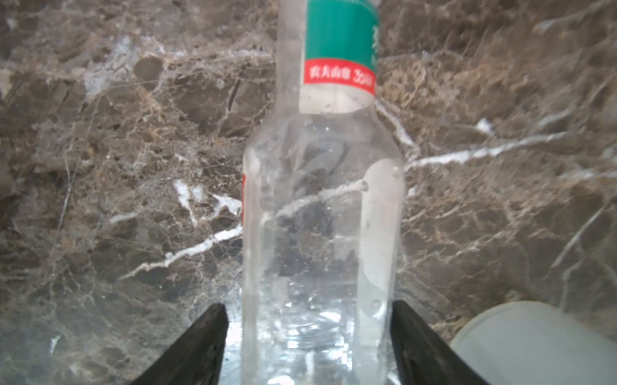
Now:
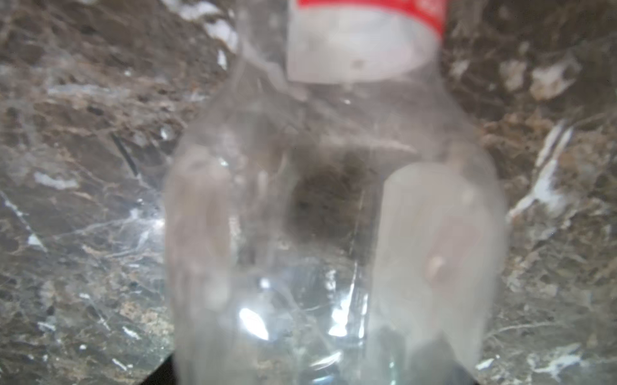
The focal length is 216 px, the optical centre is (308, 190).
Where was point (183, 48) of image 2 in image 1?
out of view
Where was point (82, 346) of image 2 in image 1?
out of view
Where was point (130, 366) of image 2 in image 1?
out of view
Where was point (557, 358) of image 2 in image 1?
out of view
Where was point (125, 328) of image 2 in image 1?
out of view
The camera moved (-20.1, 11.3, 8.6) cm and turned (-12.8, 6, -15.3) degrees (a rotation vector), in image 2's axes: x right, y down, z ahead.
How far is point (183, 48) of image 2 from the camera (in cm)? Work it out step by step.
Same point in image 1: out of view, so can't triangulate
Estimated depth ≈ 7.2 cm
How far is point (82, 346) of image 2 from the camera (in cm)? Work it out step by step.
Same point in image 1: out of view, so can't triangulate
Estimated depth ≈ 11.7 cm
